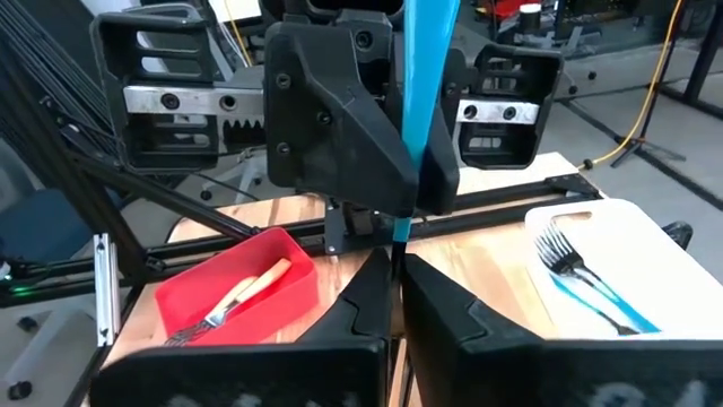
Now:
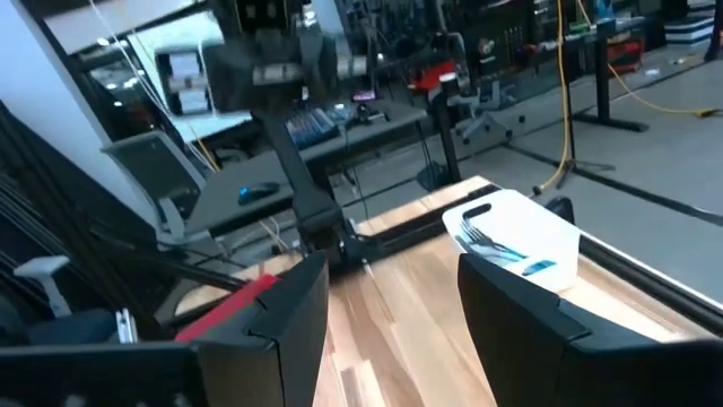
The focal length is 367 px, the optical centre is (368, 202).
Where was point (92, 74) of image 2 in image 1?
out of view
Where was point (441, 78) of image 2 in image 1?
[522, 8]
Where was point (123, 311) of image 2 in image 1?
[103, 236]
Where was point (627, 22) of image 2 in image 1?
out of view
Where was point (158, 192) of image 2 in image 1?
hidden
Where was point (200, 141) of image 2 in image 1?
[234, 24]
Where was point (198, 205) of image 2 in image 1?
hidden
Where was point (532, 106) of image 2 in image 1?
[607, 63]
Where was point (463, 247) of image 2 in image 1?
[540, 264]
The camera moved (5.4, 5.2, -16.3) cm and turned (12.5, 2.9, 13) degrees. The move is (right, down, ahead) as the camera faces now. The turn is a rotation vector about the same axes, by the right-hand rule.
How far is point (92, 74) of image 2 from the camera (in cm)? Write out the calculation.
In image 1: out of view, so can't triangulate
Estimated depth ≈ 294.1 cm
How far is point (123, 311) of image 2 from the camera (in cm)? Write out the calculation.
In image 1: (103, 236)
Lens distortion: small
Corrected for the turn = (103, 236) rotated by (-12.5, -2.9, -13) degrees = (80, 391)
Shift in y = 391 - 311 = 80 px
Pixels from centre = 391 - 202 = 189 px
Depth = (focal length · move down - pixels from centre · move ahead) / shift = (367 · 5.2 - 189 · (-16.3)) / 80 = (1908.4 - (-3080.7)) / 80 = 4989.1 / 80 = 62.4 cm
